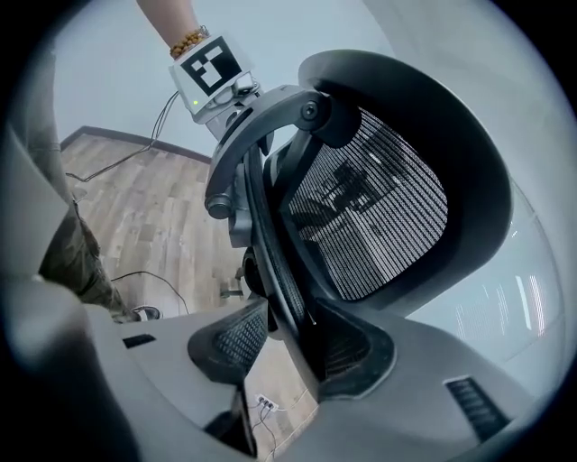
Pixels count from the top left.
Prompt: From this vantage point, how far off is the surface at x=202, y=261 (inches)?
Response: 33.1 in

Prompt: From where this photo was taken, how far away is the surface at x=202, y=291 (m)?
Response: 0.733 m

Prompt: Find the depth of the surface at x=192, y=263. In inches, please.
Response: 30.9 in

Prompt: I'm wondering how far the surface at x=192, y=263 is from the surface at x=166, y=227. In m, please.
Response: 0.335 m

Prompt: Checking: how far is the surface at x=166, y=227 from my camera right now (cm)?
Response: 77.9 cm

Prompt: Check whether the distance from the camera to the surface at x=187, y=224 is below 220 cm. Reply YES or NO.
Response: YES

